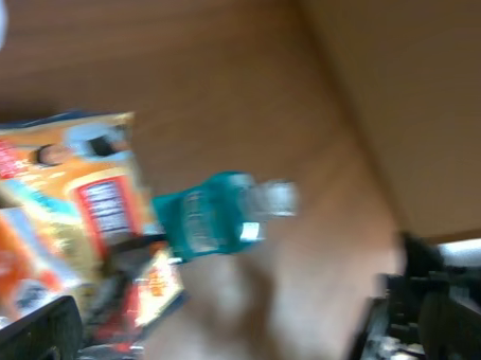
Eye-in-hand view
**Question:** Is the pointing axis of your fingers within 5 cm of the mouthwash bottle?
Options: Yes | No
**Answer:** No

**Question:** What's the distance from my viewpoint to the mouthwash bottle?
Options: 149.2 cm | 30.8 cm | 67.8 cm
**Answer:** 30.8 cm

